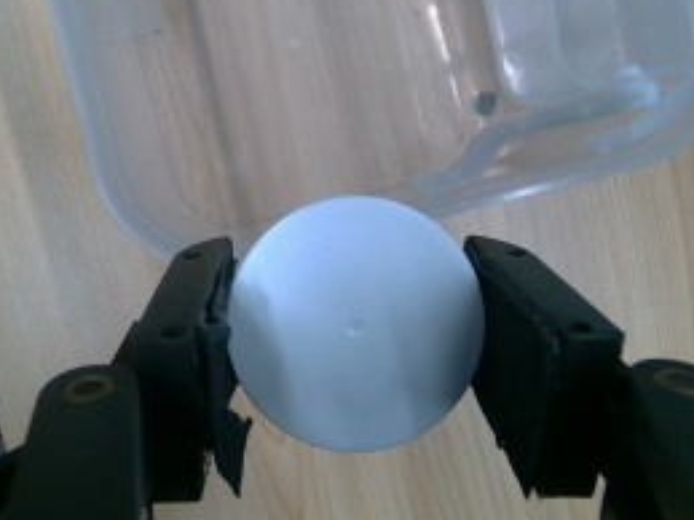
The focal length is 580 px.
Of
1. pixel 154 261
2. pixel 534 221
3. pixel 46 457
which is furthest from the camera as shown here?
pixel 534 221

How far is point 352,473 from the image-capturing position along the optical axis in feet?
0.91

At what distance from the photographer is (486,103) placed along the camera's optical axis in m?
0.27

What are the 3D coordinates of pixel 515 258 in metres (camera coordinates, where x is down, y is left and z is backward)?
(0.000, -0.026, -0.094)

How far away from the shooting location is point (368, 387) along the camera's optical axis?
8.7 cm

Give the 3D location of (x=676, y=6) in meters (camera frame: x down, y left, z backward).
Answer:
(-0.120, -0.156, -0.284)

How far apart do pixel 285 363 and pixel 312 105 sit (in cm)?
19.1

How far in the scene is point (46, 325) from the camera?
0.810 feet

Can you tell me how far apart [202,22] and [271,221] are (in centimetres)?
9.2

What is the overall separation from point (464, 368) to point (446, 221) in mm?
190

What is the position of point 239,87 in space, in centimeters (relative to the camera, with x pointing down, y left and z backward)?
(-7.6, 4.7, -25.1)

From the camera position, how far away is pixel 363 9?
257 millimetres

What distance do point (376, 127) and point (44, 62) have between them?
14.7cm

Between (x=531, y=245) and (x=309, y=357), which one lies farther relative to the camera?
(x=531, y=245)

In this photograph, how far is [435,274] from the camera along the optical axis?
88 millimetres

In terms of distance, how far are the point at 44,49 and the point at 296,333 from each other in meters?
0.22

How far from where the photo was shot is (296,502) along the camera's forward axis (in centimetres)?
27.4

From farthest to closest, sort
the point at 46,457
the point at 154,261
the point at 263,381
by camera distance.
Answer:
the point at 154,261
the point at 263,381
the point at 46,457

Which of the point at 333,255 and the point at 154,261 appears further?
the point at 154,261

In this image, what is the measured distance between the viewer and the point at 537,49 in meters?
0.27

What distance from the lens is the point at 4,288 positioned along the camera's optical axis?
242mm

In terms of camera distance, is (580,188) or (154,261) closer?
(154,261)

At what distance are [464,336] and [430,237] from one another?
0.61 inches
